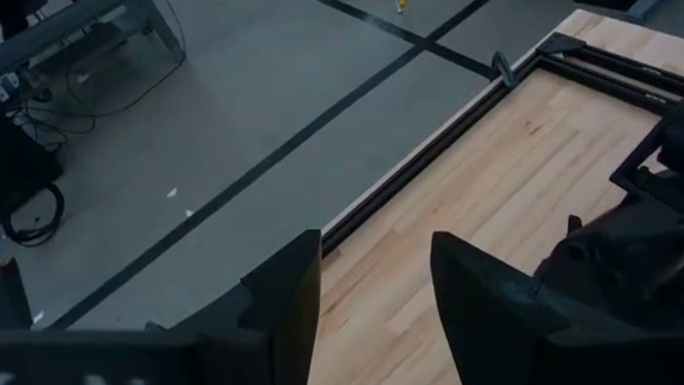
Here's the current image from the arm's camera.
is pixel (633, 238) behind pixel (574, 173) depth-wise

No

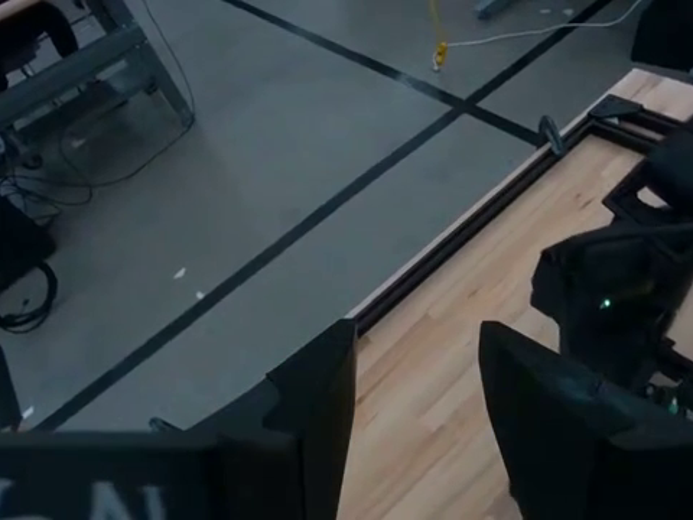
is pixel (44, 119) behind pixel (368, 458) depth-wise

Yes

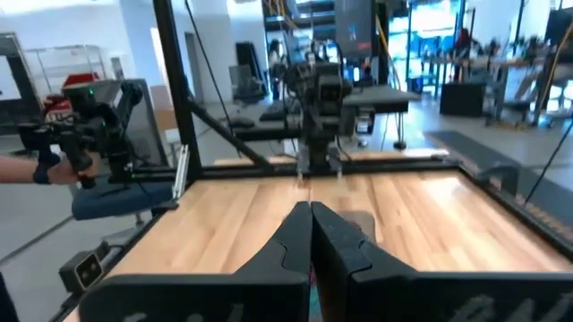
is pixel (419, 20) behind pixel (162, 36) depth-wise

Yes

